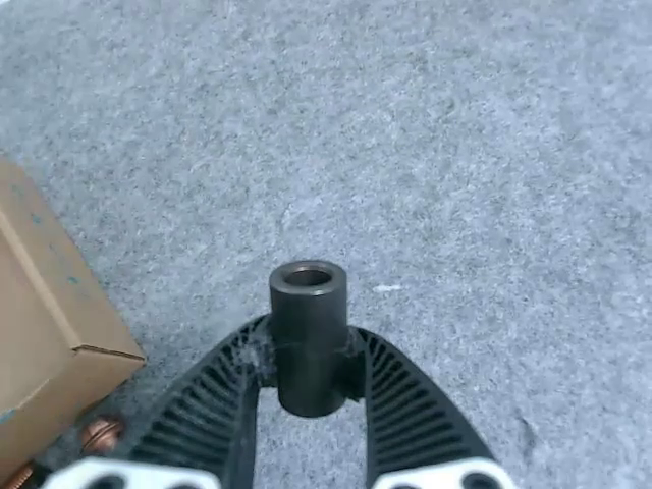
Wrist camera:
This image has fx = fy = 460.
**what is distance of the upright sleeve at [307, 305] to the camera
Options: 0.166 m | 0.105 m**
0.105 m

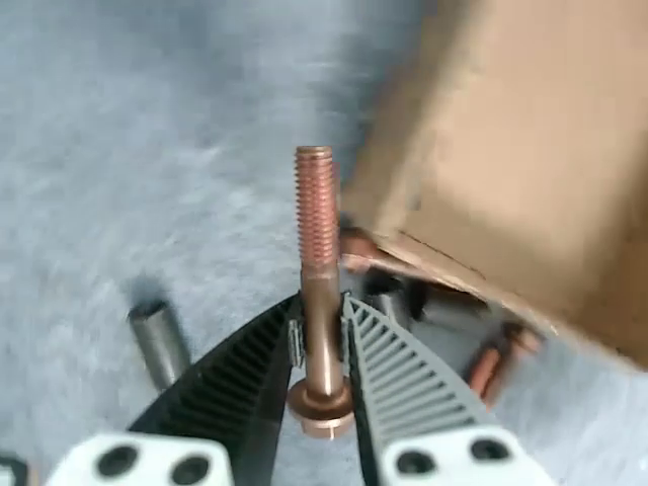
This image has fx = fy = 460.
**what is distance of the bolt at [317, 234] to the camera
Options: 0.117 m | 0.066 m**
0.117 m

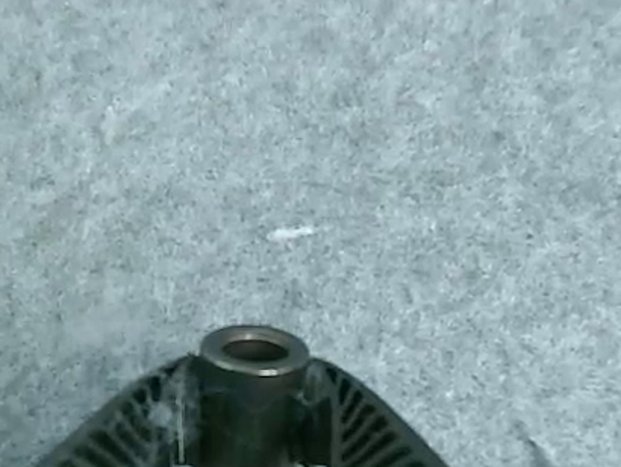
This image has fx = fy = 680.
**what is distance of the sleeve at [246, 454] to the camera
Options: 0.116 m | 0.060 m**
0.116 m

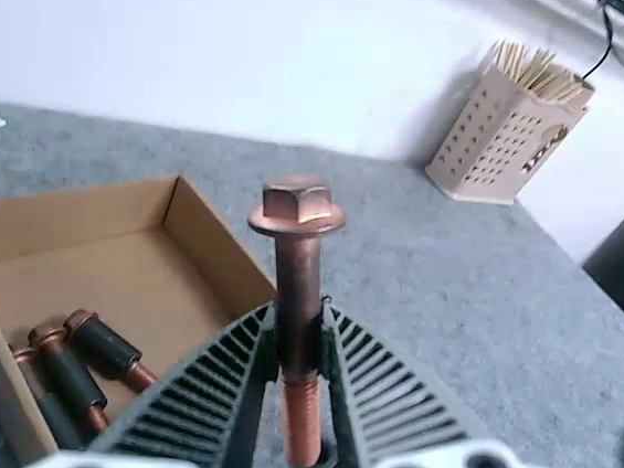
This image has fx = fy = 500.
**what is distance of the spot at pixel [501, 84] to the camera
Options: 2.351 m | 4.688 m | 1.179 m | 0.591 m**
0.591 m

